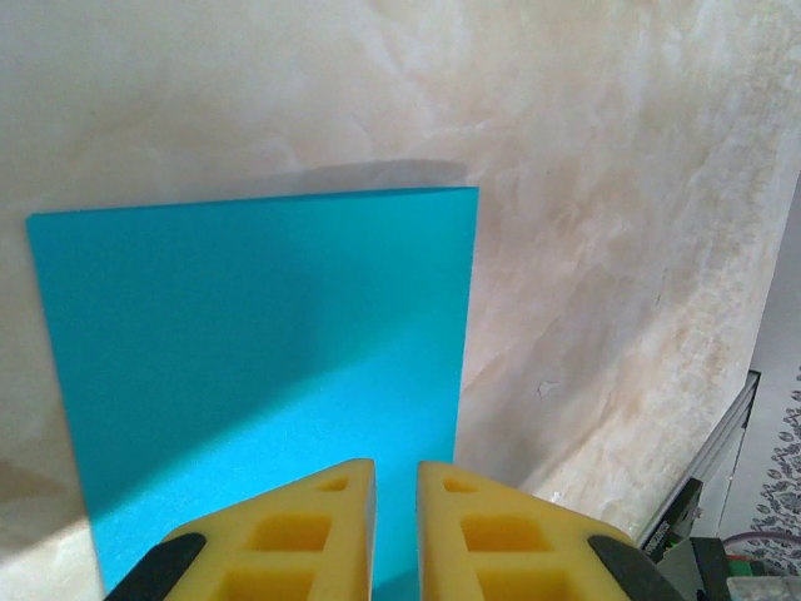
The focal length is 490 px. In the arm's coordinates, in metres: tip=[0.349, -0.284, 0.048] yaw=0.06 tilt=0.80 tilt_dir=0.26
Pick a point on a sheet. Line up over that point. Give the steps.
Sheet: at (250, 351)
Where the gripper would land: (304, 424)
Offset right in the picture: about -0.012 m
Offset up in the picture: about 0.023 m
Picture right, in the arm's axes = (cos(yaw), sin(yaw)) = (cos(0.06), sin(0.06)) = (0.998, 0.060)
Picture up, in the arm's axes = (-sin(yaw), cos(yaw)) = (-0.060, 0.998)
Move = offset right * picture right + offset up * picture up = -0.012 * (0.998, 0.060) + 0.023 * (-0.060, 0.998) = (-0.013, 0.022) m
Goal = tip + move = (0.349, -0.284) + (-0.013, 0.022) = (0.336, -0.262) m
Distance to move = sqrt((-0.013)^2 + 0.022^2) = 0.026 m
Lined up to begin with (within 0.02 m)? 0.026 >= 0.02, so no
